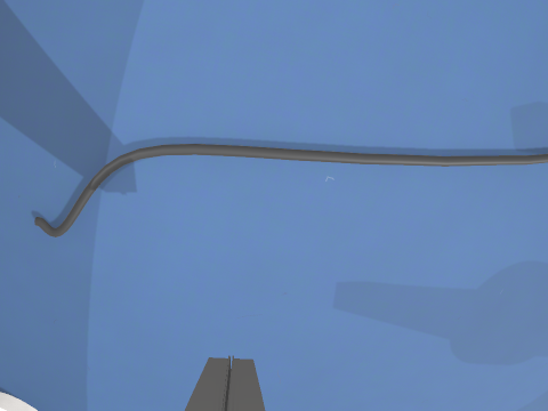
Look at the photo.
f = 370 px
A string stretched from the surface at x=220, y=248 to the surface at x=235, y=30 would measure 10.6 centimetres.
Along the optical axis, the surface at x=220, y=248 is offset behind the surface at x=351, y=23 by 3.9 centimetres.
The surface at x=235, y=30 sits 14.6 centimetres from the camera.
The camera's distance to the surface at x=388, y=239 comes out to 18.8 centimetres.
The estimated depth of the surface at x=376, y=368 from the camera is 22.6 centimetres.
